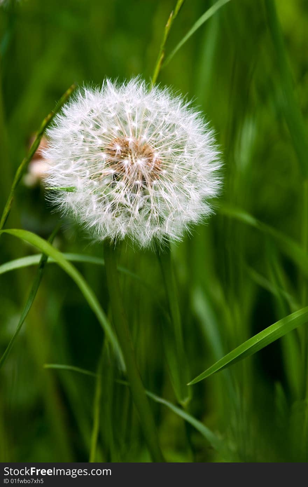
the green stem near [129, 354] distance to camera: 0.18 meters.
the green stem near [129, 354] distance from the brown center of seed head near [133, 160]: 0.05 meters.
